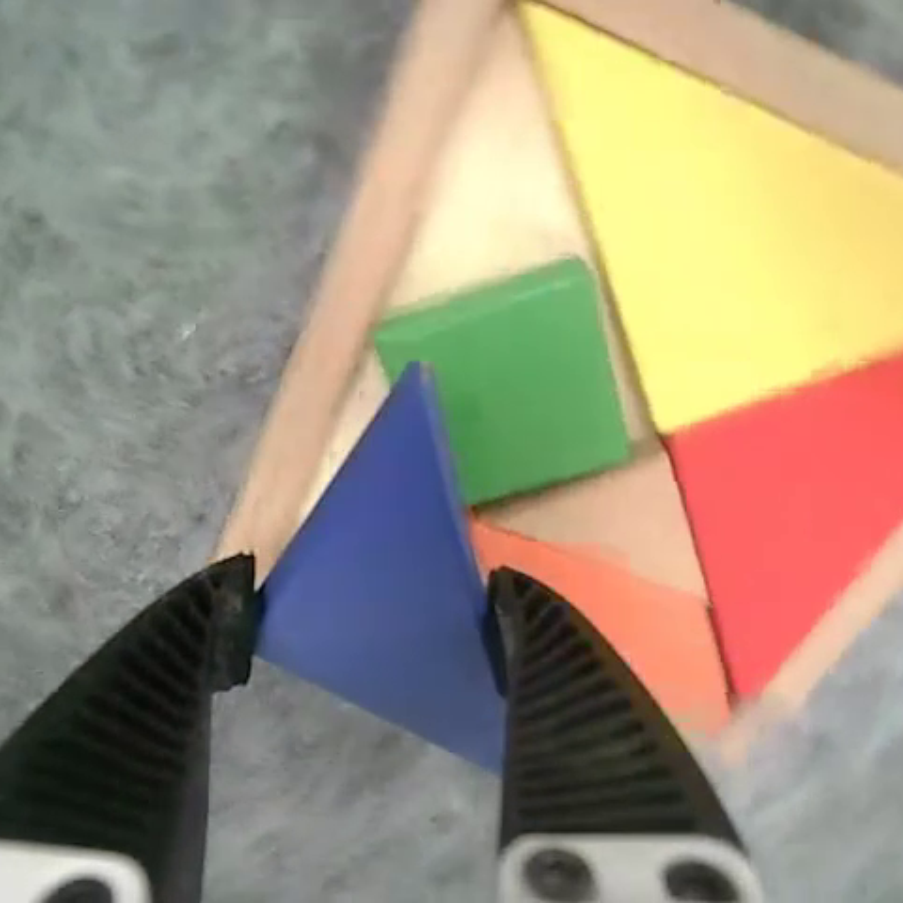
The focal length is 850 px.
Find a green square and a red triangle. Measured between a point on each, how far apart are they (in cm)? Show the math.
Green square: pixel (508, 379), depth ~ 14.3 cm
Red triangle: pixel (813, 471), depth ~ 15.8 cm
Difference across the image ~ 6.1 cm
Depth difference = 15.8 - 14.3 = 1.5 cm
Distance = sqrt(difference across the image**2 + depth difference**2) = sqrt(6.1**2 + 1.5**2) = 6.3 cm
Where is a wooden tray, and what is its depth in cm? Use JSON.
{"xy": [320, 405], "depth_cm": 14.8}
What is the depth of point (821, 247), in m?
0.14
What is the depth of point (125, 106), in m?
0.13
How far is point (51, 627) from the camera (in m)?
0.18
